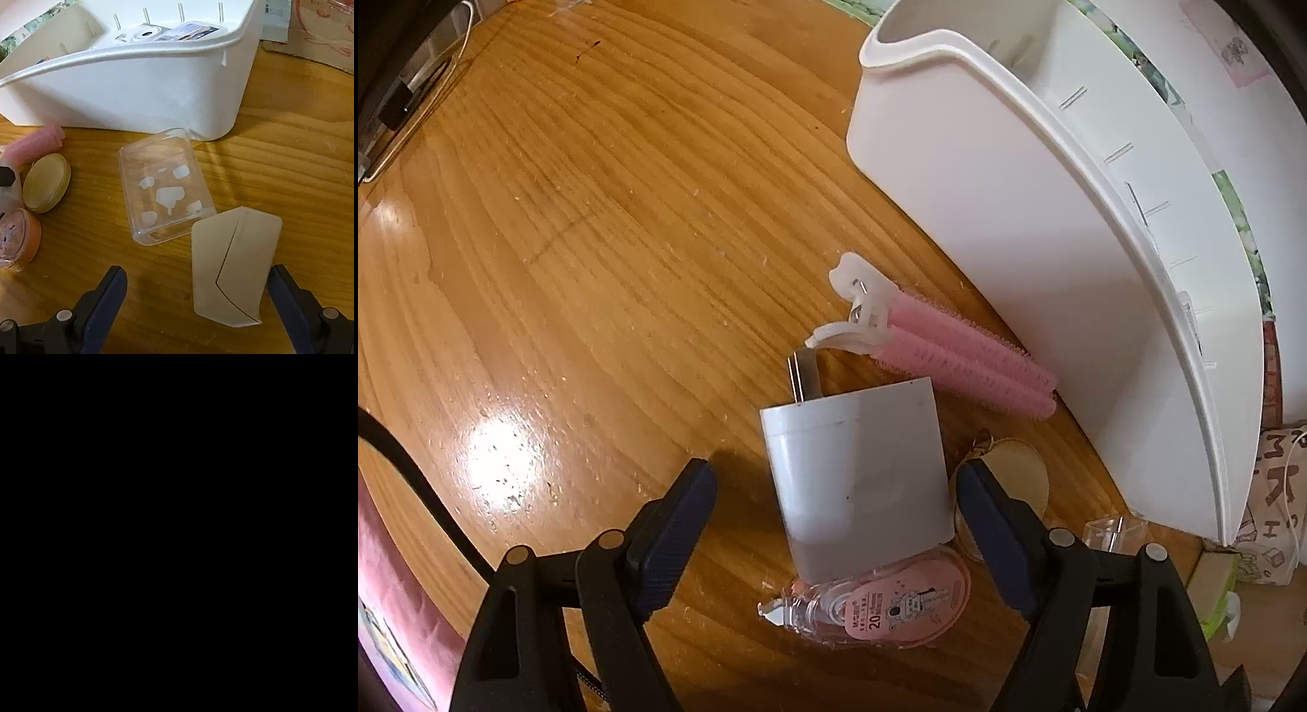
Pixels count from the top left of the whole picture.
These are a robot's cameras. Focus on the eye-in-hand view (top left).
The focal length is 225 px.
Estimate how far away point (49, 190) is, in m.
0.147
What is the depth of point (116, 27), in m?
0.269
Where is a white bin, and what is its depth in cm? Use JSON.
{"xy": [129, 90], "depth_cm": 11.7}
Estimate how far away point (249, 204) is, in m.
0.138
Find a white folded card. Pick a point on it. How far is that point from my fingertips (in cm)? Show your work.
Where the fingertips would meet: pixel (200, 270), depth ≈ 12.9 cm
White folded card: pixel (231, 268), depth ≈ 10.2 cm
Forward = object depth - fingertip depth = 10.2 - 12.9 = -2.7 cm
Right of the fingertips ≈ 1.4 cm
Down from the fingertips ≈ -0.8 cm
Straight-line distance = sqrt(forward^2 + right^2 + down^2) = sqrt((-2.7)^2 + 1.4^2 + (-0.8)^2) = 3.1 cm
